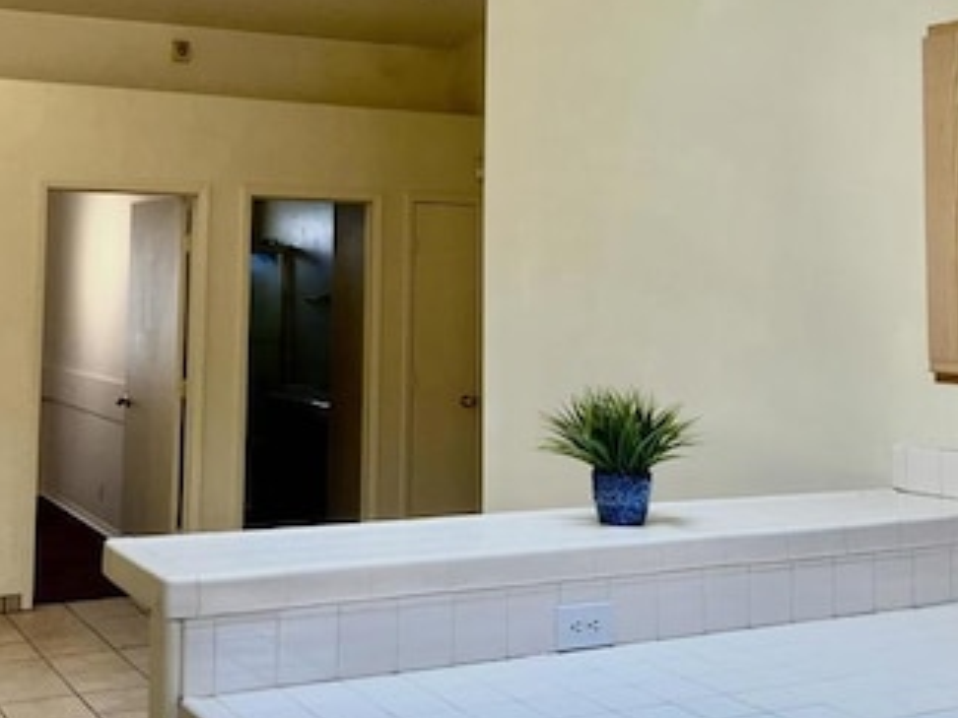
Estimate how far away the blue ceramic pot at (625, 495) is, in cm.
258.2
